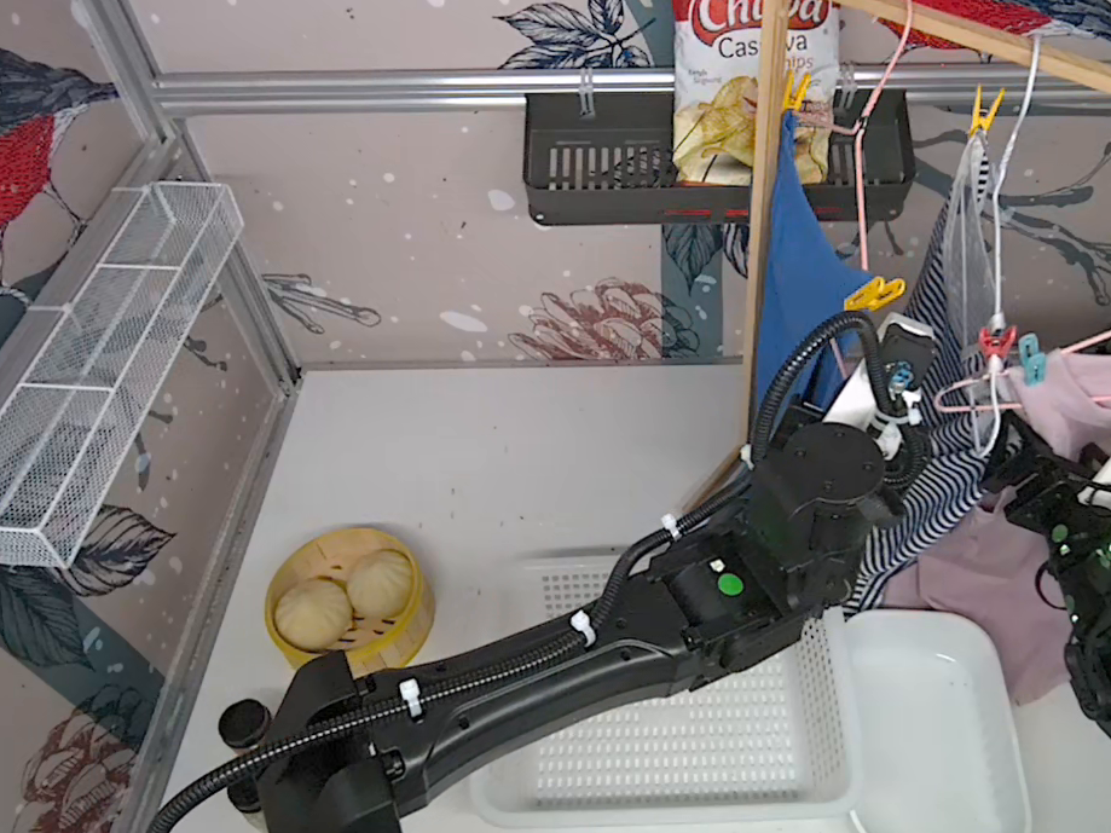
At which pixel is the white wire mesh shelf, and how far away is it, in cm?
(23, 493), 70.8 cm
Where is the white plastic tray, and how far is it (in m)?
(930, 763), 0.879 m
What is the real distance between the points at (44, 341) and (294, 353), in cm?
51.1
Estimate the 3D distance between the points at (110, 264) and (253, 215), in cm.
25.6
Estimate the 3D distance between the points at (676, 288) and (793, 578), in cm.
75.2
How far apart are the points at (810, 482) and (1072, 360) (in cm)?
30.6
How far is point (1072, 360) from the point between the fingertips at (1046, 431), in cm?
15.9
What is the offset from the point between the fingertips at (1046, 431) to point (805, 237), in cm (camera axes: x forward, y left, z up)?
-4.2, 22.9, 16.9
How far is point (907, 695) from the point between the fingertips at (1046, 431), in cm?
32.0
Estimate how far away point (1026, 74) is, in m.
0.601
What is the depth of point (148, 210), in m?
0.907
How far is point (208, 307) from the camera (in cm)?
111.2
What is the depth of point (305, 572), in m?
0.988
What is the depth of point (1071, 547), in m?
0.708
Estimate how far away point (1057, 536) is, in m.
0.721
